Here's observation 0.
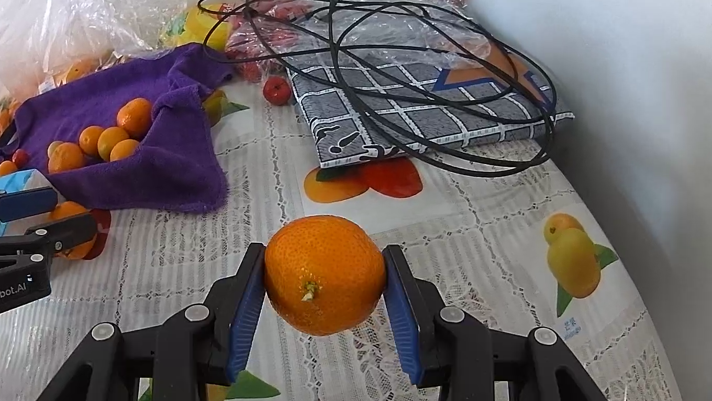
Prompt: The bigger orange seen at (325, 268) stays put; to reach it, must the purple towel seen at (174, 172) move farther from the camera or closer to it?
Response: Closer.

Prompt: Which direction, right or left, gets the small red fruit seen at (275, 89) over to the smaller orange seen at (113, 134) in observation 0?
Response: Left.

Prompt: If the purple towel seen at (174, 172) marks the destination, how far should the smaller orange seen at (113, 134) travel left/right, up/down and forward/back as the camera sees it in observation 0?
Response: 84 mm to the right / 34 mm down / 32 mm back.

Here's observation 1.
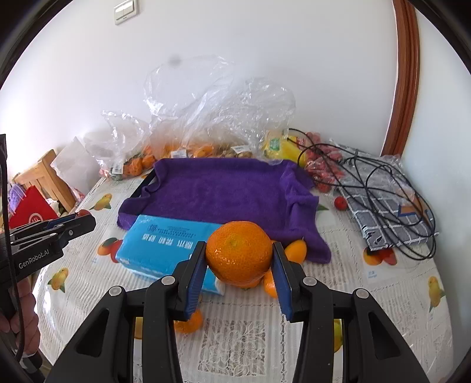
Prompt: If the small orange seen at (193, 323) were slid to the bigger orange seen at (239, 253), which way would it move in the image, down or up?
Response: Up.

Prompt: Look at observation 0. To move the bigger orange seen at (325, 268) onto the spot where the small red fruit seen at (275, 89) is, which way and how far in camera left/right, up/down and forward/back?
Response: 45 mm to the left / 106 mm up / 197 mm forward.

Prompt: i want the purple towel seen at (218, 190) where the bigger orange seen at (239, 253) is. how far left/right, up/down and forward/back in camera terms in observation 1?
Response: 43 mm to the right / 49 mm down / 284 mm back.

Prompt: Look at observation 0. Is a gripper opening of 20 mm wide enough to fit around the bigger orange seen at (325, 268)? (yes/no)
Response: No.

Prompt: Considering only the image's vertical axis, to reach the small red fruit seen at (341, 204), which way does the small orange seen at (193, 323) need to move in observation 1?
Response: Up.

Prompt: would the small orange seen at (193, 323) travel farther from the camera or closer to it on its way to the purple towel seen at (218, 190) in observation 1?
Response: Farther.

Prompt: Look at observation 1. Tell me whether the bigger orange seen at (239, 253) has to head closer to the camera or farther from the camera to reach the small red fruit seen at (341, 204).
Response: Farther.

